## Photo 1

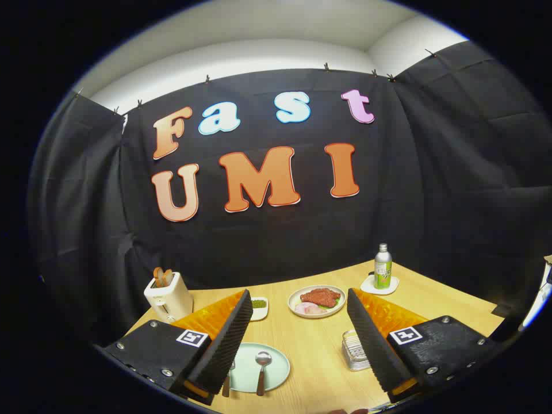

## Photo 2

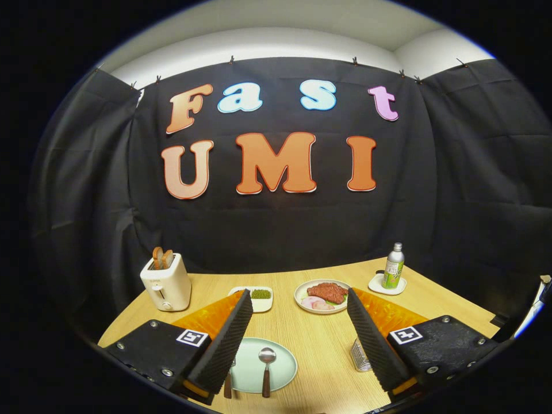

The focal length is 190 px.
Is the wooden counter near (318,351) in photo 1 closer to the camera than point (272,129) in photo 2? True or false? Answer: true
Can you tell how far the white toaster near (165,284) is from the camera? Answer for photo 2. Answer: 43.1 centimetres
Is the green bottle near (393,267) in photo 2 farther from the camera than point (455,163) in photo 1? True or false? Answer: false
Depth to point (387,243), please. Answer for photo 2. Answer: 89.6 centimetres
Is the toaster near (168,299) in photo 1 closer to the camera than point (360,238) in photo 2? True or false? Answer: true
